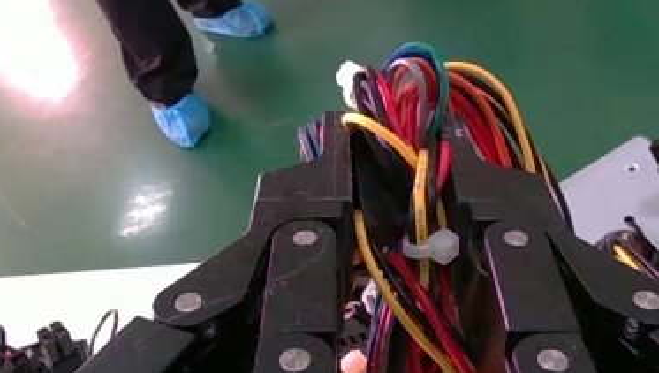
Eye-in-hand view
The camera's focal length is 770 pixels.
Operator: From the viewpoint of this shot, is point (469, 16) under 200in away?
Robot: Yes
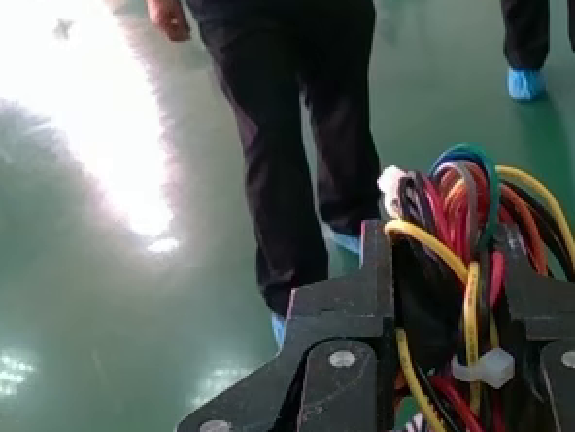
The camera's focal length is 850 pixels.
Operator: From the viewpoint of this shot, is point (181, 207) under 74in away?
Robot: No
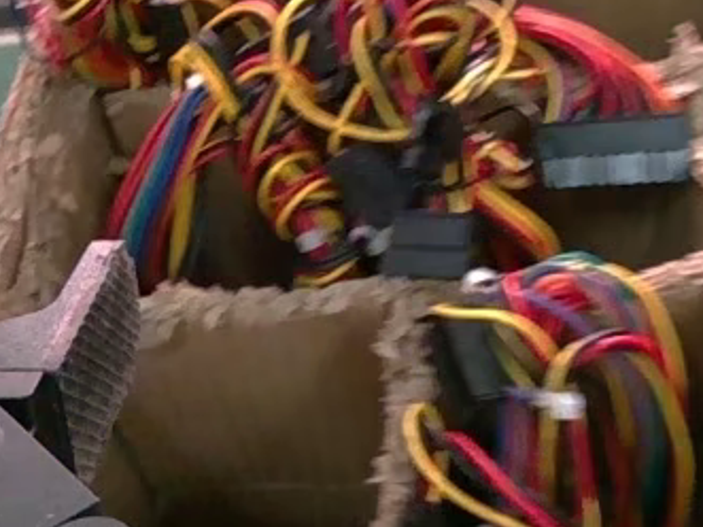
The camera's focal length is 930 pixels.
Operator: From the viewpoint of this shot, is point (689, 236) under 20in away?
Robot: Yes
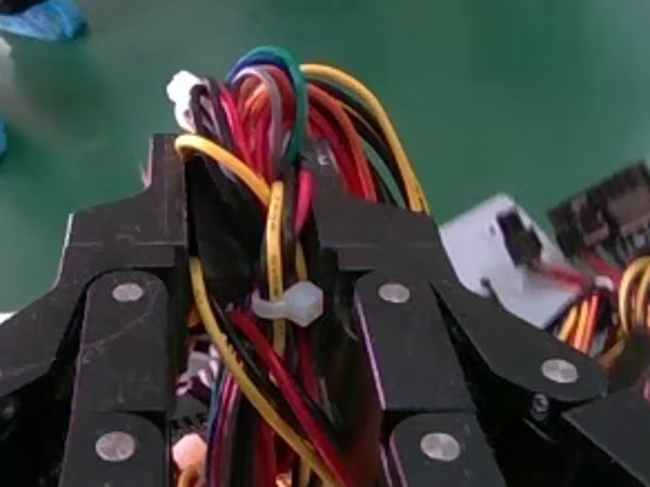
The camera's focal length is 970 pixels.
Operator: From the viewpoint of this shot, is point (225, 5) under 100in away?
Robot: Yes
